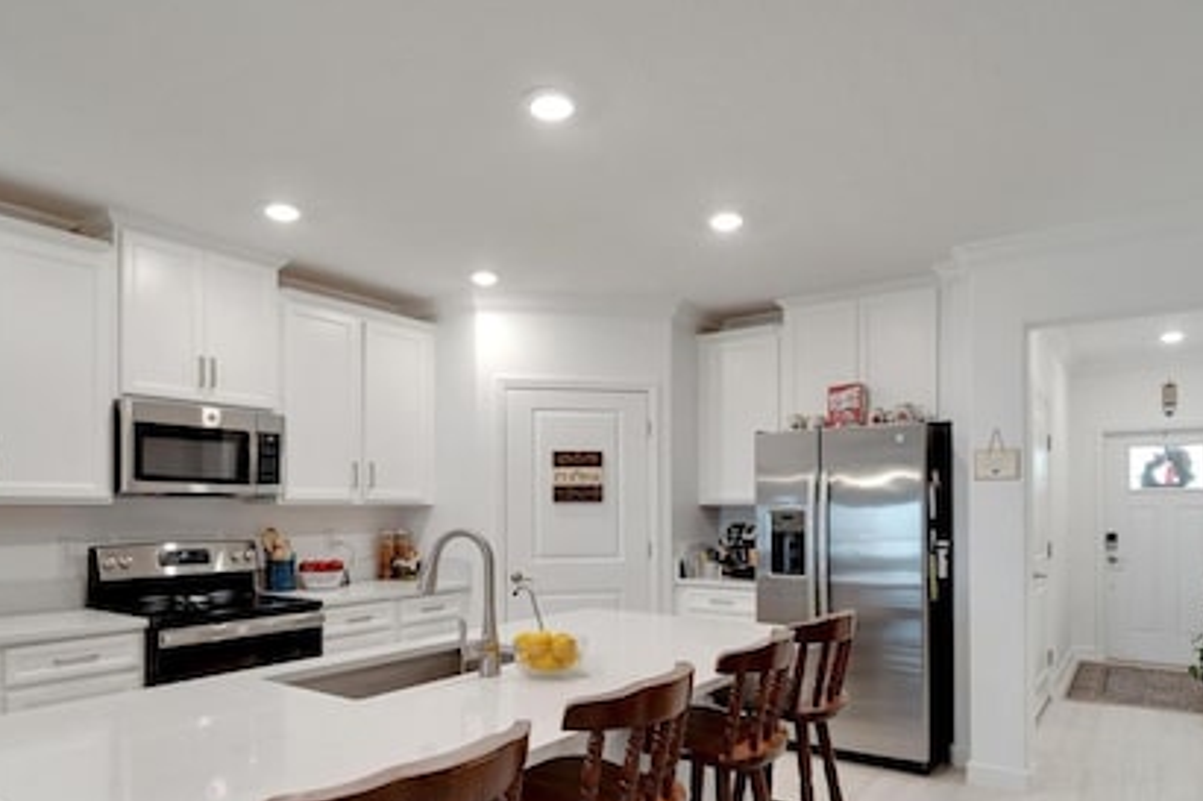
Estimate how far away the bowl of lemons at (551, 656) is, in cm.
203.7
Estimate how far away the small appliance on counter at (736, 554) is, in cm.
500.4
